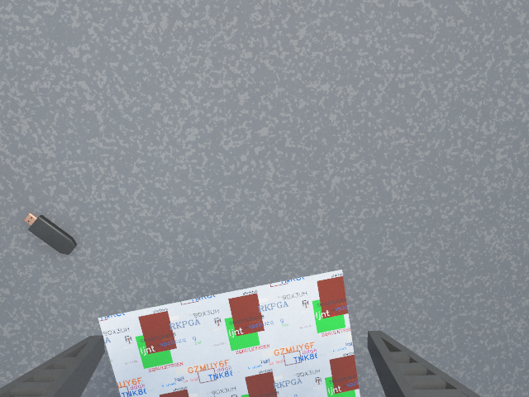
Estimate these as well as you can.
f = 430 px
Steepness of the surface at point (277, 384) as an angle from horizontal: 0°
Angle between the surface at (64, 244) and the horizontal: 2°
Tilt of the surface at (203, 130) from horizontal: 0°
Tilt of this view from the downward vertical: 14°
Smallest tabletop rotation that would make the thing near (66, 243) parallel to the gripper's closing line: 42°
